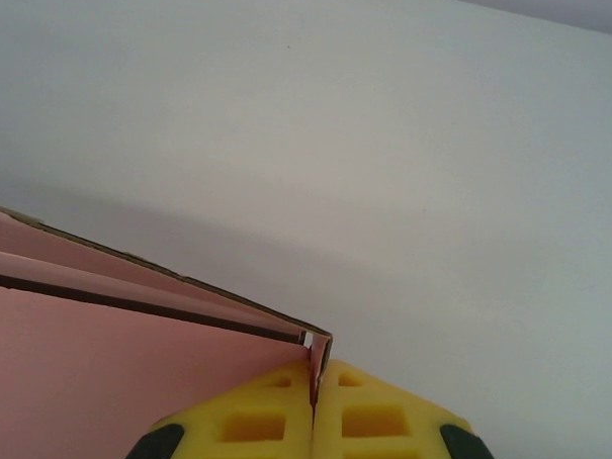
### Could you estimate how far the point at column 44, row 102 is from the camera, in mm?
About 280 mm from the camera.

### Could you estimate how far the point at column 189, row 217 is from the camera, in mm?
About 242 mm from the camera.

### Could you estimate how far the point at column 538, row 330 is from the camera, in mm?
About 228 mm from the camera.

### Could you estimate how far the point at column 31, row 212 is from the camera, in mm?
About 228 mm from the camera.

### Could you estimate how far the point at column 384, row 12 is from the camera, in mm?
About 417 mm from the camera.

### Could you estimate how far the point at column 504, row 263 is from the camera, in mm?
About 252 mm from the camera.

